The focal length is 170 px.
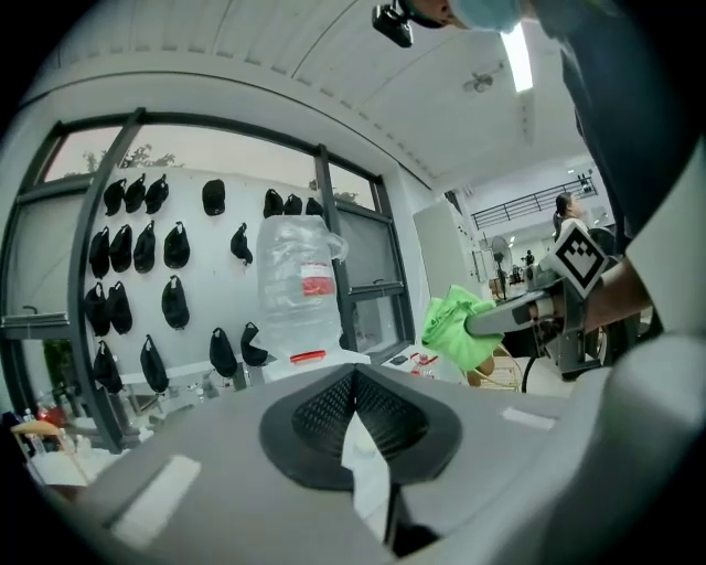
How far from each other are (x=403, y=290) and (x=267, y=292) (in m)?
1.67

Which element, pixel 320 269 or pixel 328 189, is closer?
pixel 320 269

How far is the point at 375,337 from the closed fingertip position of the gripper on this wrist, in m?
1.60

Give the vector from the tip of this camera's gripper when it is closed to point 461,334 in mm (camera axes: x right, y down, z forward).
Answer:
(119, 8, 65)

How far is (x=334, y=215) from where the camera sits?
1341mm

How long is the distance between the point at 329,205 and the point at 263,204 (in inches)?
20.94

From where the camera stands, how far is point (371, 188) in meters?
2.07

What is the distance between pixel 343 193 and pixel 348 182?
0.23 m

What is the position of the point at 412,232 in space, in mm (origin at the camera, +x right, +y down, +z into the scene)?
(664, -595, 1839)

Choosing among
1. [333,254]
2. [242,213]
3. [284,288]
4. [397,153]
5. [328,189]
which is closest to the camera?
[284,288]

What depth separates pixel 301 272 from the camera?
47.2cm

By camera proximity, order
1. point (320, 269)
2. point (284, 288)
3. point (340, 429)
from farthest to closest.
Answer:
point (320, 269), point (284, 288), point (340, 429)

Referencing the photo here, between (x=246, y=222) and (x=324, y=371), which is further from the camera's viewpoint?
(x=246, y=222)

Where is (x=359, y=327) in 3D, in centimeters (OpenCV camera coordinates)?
(3.8, 40.0, 148.6)

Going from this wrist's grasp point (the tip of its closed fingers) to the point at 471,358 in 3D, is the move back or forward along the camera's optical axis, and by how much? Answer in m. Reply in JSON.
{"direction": "forward", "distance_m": 0.061}

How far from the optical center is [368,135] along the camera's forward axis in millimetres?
1517

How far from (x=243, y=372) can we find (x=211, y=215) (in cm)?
97.3

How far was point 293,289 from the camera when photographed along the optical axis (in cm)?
45.6

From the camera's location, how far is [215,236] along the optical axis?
2.654 feet

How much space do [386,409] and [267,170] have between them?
5.200ft

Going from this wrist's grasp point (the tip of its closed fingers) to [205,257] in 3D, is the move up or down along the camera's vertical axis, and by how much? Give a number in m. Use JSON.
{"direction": "up", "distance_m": 0.200}

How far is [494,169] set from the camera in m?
2.05

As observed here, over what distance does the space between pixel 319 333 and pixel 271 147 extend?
1.65 m

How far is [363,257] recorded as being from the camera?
155.0 centimetres

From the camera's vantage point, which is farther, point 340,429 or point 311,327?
point 311,327

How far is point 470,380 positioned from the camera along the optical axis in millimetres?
743

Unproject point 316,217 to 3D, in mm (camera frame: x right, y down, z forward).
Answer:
(-127, -215, 518)
